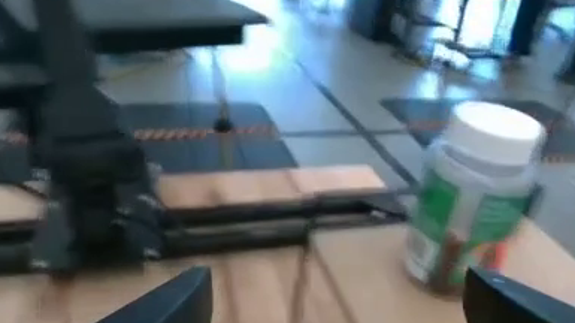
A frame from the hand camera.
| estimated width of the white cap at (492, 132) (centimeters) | 4.9 |
